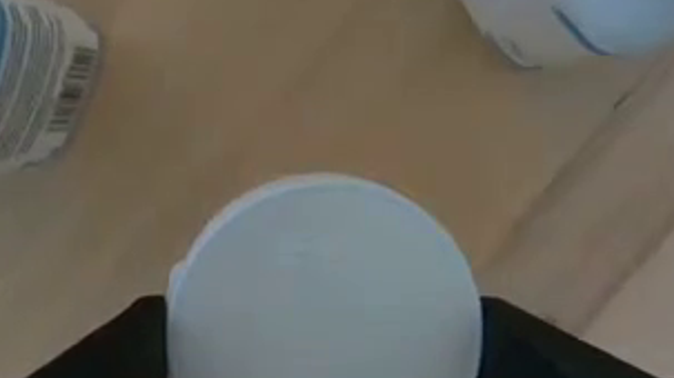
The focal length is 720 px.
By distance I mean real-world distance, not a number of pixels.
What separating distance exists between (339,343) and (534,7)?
0.06 metres

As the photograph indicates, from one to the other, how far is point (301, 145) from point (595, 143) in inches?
3.58

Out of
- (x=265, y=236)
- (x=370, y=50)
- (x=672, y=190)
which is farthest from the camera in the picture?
(x=672, y=190)

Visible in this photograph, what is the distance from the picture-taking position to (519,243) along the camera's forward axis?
211mm

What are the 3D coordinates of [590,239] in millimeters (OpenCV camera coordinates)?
(71, 14, 211)

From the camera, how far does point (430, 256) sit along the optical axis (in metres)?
0.10

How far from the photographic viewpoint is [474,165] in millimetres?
164

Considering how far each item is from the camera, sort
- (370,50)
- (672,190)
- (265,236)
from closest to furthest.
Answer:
1. (265,236)
2. (370,50)
3. (672,190)

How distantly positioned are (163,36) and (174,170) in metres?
0.03

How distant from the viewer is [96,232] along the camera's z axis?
0.17 m

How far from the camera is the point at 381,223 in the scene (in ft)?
0.33

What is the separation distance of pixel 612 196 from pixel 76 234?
14.5 centimetres

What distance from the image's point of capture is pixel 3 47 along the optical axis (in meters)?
0.11

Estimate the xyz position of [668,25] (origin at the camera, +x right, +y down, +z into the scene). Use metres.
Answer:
(0.043, -0.021, 0.100)

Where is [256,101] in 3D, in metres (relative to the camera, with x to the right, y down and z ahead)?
(-0.018, -0.020, 0.162)

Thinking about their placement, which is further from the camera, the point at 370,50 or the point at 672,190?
the point at 672,190

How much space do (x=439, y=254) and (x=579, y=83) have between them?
0.258ft

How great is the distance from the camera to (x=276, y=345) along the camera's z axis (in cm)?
10.0

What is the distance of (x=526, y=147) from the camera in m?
0.16

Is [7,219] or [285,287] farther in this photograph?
[7,219]

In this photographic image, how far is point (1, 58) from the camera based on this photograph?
10.9 centimetres

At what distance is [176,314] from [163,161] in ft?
0.23

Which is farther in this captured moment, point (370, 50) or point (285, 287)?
point (370, 50)
